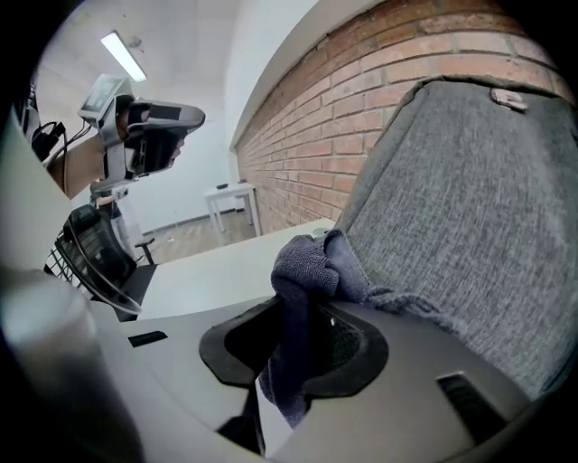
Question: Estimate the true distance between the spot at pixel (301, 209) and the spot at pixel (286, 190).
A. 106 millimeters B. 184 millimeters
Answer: B

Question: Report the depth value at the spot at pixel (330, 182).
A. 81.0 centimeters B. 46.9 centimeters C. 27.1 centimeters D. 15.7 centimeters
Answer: B

